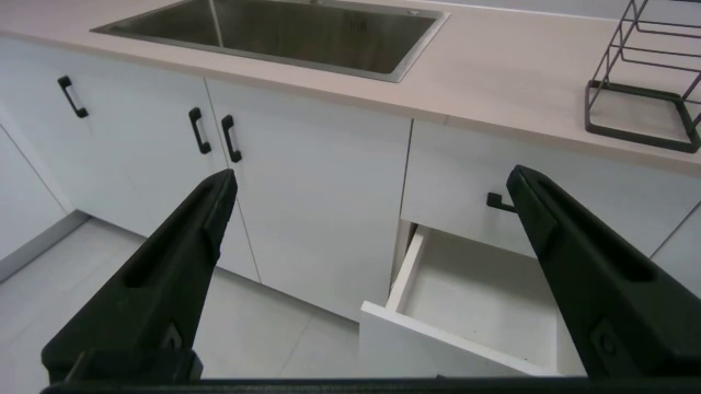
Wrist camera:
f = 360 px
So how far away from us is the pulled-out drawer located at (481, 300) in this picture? 709 mm
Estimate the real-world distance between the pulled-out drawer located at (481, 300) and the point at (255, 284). 668 mm
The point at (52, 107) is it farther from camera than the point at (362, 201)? yep
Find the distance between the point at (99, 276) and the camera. 1108 mm
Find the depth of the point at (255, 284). 1086 mm
